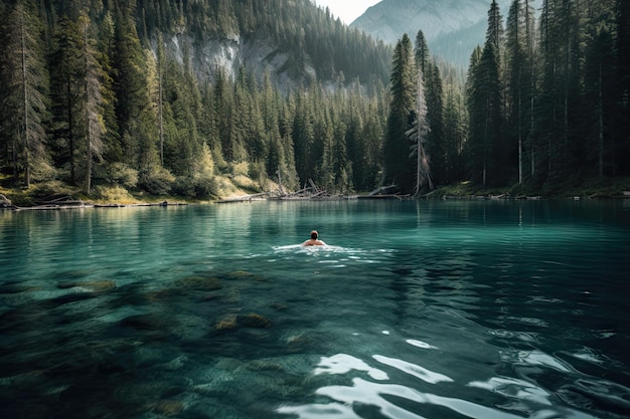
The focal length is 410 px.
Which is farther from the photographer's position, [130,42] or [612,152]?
[130,42]

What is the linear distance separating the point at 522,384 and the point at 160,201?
57.2 metres

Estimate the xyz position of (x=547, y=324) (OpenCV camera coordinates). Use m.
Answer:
(3.83, 1.88, 6.81)

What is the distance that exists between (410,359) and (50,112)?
61373mm

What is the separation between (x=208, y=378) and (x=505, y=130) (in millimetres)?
67108

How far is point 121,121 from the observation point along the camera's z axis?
61844 millimetres

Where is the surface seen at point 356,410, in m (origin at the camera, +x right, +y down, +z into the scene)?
(0.43, 2.07, 4.27)

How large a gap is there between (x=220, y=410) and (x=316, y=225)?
2254 centimetres

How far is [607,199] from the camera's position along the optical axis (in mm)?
43031

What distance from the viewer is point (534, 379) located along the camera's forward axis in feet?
15.8

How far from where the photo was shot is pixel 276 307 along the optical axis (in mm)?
8117

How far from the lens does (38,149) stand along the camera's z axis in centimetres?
4638

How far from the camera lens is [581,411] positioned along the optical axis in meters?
4.05

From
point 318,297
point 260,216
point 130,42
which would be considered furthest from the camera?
point 130,42

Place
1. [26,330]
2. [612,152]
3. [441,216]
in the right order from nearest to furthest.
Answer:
[26,330] → [441,216] → [612,152]

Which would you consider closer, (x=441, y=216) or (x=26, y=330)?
(x=26, y=330)

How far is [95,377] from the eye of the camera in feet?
16.6

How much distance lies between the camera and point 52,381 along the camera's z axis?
4938 millimetres

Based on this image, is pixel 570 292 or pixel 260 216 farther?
pixel 260 216

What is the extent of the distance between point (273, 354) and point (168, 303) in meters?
3.70

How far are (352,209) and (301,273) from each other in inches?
1348

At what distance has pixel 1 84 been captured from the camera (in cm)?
4716

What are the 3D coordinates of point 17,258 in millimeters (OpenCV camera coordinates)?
(-10359, 1718, 14445)
